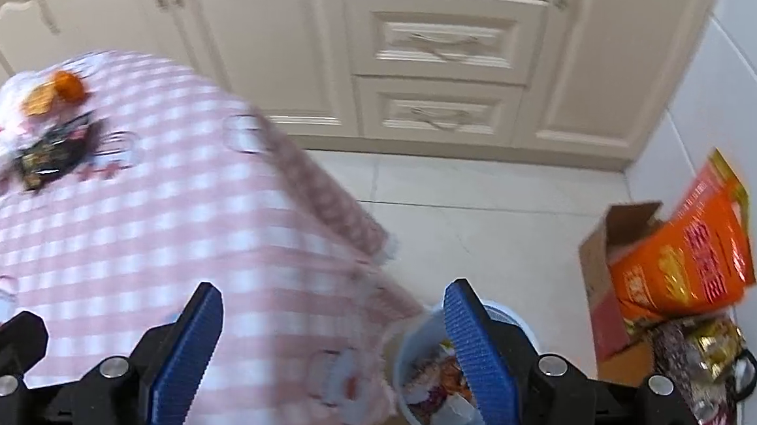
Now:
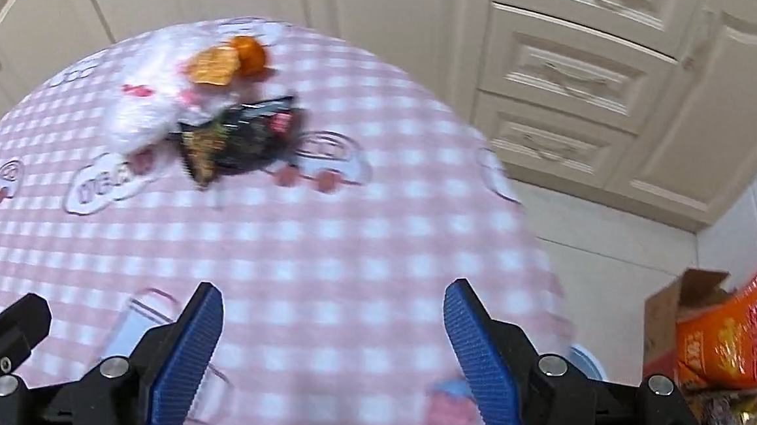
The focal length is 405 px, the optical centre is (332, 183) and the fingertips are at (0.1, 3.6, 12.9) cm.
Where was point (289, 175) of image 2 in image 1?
[87, 172]
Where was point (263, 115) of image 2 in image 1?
[72, 130]
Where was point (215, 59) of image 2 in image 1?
[42, 94]
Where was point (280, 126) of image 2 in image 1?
[78, 135]
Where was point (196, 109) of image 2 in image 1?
[30, 135]
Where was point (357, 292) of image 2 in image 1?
[122, 250]
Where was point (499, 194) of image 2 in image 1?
[238, 150]
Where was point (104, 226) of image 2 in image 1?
out of view
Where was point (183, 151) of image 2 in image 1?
[23, 171]
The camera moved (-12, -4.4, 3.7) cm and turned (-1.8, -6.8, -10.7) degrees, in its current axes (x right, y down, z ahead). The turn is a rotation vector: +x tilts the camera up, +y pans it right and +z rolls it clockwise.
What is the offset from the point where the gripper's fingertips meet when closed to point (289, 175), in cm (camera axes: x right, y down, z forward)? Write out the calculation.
Match in image 1: (87, 172)
Lens distortion: too large to triangulate
Depth by eye ≈ 24.7 cm
Right of the camera = (x - centre x) × depth / focal length = (289 - 332) × 24.7 / 405 = -2.6 cm
Down from the camera = (y - centre y) × depth / focal length = (175 - 183) × 24.7 / 405 = -0.5 cm
From the fingertips = (right, down, depth) - fingertips = (-2.6, -0.5, 24.7) - (0.1, 3.6, 12.9) = (-2.7, -4.1, 11.8) cm
Between the fingers? no
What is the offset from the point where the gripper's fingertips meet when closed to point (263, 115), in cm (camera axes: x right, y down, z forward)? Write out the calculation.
Match in image 1: (72, 130)
Lens distortion: too large to triangulate
Depth by eye ≈ 25.8 cm
Right of the camera = (x - centre x) × depth / focal length = (263 - 332) × 25.8 / 405 = -4.4 cm
Down from the camera = (y - centre y) × depth / focal length = (115 - 183) × 25.8 / 405 = -4.3 cm
From the fingertips = (right, down, depth) - fingertips = (-4.4, -4.3, 25.8) - (0.1, 3.6, 12.9) = (-4.5, -7.9, 12.9) cm
Between the fingers? no
